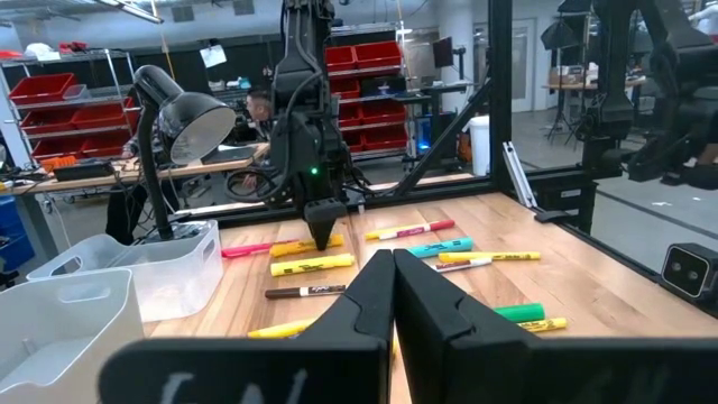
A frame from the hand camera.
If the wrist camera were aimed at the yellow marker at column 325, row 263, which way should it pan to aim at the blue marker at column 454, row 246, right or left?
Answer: right
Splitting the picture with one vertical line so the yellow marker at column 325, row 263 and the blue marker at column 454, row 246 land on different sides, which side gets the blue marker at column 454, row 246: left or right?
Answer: right
